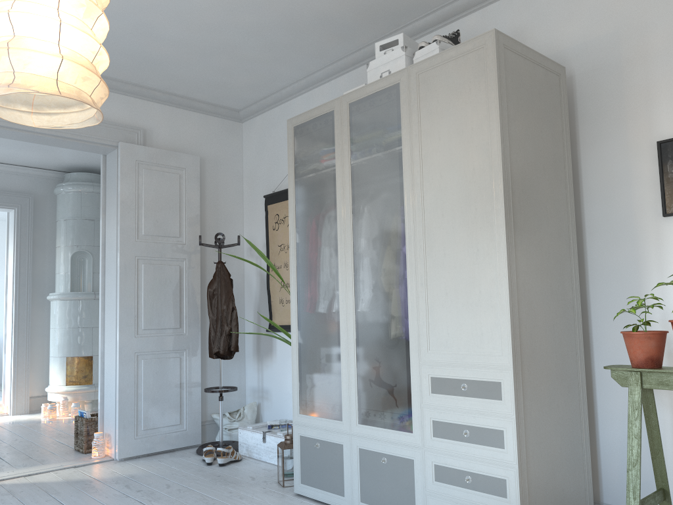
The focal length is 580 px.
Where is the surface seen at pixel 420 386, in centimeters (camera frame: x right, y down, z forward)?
(38, 56, 264)

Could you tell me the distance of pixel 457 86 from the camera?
257 centimetres

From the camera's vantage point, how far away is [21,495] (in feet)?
11.2

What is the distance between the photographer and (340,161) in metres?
3.11

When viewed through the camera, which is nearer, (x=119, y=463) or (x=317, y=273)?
(x=119, y=463)

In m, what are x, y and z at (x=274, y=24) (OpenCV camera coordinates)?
(-0.39, -1.49, 3.63)

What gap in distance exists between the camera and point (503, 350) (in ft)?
7.67

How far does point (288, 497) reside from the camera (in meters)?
3.25

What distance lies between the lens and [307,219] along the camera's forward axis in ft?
20.4

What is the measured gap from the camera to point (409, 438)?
269cm

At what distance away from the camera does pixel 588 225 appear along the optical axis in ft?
9.38

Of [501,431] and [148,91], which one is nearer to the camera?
[501,431]

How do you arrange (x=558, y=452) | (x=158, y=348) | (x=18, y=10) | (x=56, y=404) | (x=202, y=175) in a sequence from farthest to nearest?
1. (x=56, y=404)
2. (x=202, y=175)
3. (x=158, y=348)
4. (x=558, y=452)
5. (x=18, y=10)

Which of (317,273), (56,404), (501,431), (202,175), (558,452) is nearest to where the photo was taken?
(501,431)

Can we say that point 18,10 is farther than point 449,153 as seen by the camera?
No

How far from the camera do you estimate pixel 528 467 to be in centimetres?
233

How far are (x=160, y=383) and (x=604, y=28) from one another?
3.70m

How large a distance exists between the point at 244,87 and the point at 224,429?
8.93ft

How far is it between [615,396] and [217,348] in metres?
2.75

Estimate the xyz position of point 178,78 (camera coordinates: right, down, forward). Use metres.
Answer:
(-1.19, -1.40, 4.41)

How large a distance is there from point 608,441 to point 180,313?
315 centimetres

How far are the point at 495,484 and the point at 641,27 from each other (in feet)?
7.11

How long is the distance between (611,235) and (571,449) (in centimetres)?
101
